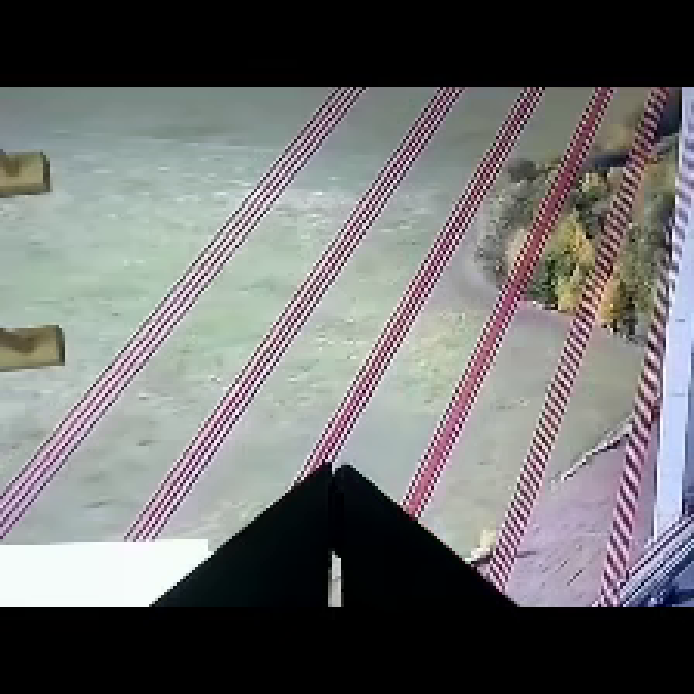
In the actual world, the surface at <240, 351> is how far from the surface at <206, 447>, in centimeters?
5.6 centimeters

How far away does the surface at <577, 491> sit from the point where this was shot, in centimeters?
41.8 centimeters

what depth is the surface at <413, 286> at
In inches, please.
16.9 inches

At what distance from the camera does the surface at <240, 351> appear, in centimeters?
41.8 centimeters

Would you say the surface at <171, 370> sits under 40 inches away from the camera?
yes

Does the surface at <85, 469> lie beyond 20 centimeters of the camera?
yes

